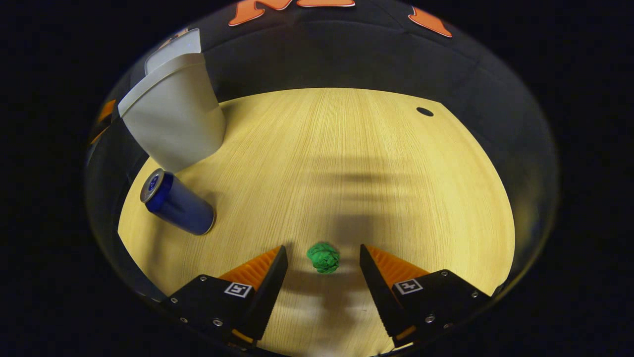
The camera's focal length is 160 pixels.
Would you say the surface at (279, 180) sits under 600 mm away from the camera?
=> yep
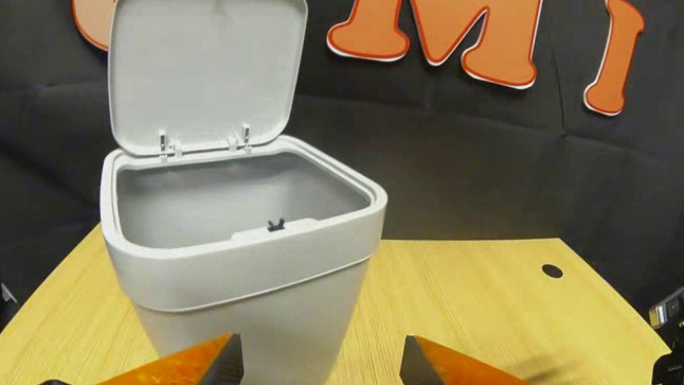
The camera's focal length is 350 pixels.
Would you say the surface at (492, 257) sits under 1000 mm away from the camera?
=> yep
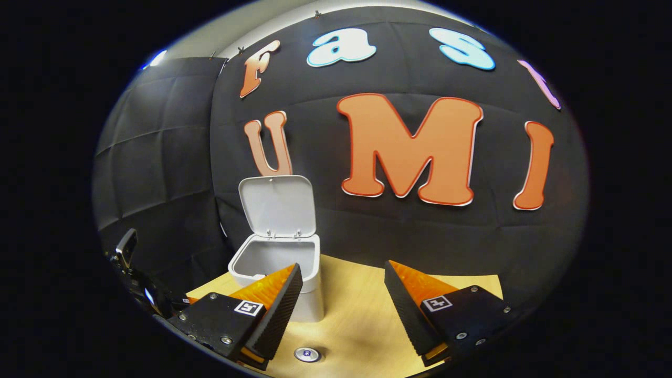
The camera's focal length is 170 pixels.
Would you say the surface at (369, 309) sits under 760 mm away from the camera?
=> yep
